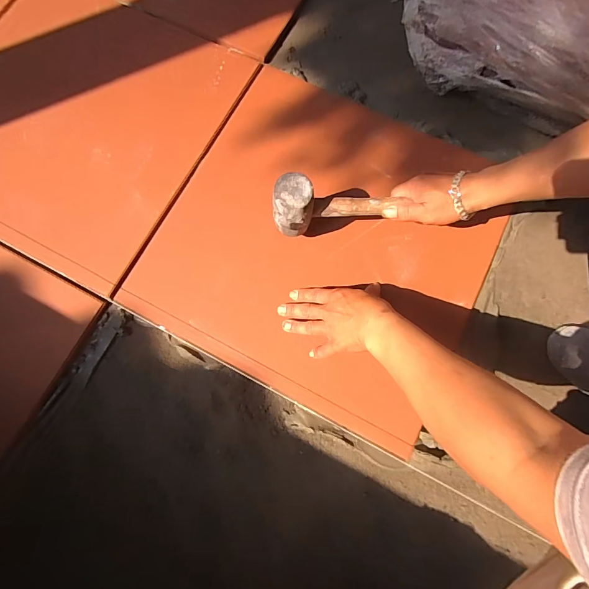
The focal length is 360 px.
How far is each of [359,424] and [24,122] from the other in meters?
0.761

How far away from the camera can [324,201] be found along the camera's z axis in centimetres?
60.2

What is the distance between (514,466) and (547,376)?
14.83 inches

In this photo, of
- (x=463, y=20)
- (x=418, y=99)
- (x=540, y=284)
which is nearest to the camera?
(x=463, y=20)

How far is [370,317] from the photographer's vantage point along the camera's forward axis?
438 millimetres

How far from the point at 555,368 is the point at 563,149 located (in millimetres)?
330

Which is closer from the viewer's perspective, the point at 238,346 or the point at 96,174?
the point at 238,346

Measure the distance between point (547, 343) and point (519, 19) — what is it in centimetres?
44.9

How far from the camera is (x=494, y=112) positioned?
65.1 centimetres

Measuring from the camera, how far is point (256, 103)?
2.054ft

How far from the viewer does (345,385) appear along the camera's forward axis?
53.6 centimetres

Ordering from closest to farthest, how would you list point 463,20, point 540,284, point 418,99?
point 463,20 → point 540,284 → point 418,99

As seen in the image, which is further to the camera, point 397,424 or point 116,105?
point 116,105

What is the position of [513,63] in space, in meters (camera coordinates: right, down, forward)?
(0.314, -0.332, 0.518)

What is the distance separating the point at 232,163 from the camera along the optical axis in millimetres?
604

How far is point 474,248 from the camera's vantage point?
0.584 meters

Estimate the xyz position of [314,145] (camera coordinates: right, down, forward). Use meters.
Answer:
(0.034, -0.260, 0.630)

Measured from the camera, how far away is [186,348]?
0.543 m

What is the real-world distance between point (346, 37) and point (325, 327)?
59.0 cm

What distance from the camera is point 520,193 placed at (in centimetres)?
42.9

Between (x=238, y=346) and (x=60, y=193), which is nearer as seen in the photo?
(x=238, y=346)

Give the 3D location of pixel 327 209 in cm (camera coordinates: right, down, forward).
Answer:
(4.5, -11.9, 50.2)

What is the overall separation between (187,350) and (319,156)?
0.388 m
